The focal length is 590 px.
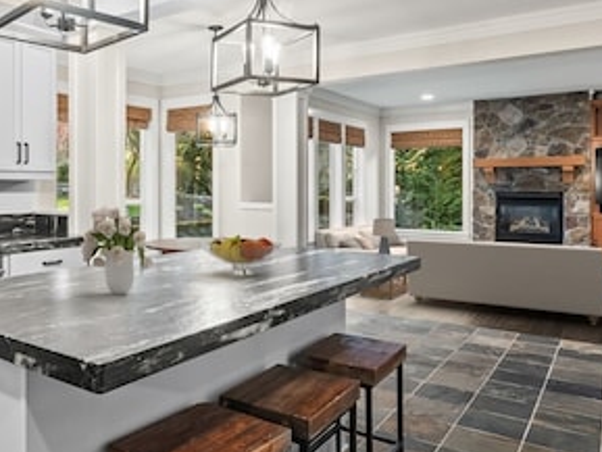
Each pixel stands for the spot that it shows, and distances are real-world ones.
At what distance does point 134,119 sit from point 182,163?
0.90 meters

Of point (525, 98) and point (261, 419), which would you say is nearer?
point (261, 419)

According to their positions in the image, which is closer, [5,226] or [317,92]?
[5,226]

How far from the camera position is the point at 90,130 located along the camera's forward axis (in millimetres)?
4027

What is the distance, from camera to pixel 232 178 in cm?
674

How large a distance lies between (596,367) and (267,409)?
3.56 meters

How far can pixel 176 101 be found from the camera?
23.3 ft

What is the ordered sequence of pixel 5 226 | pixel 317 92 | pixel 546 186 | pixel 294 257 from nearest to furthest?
pixel 294 257 < pixel 5 226 < pixel 317 92 < pixel 546 186

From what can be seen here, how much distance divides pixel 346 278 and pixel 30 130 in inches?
98.5

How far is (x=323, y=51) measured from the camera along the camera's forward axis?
5976mm

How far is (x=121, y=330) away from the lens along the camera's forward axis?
136 centimetres

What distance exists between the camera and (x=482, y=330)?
5.66m

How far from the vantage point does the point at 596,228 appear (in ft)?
30.7

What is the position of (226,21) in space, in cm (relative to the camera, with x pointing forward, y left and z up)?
(492, 66, 176)

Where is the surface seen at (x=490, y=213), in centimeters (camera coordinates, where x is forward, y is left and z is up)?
(984, -272, 24)

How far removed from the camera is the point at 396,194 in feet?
35.1

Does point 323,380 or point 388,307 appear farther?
point 388,307

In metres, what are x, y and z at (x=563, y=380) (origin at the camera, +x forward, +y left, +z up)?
(4.37, -1.60, -0.96)

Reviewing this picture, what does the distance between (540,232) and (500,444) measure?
268 inches

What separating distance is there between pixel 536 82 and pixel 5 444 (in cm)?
826

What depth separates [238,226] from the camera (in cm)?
665

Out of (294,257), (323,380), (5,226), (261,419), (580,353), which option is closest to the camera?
(261,419)

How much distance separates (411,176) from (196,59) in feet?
17.7
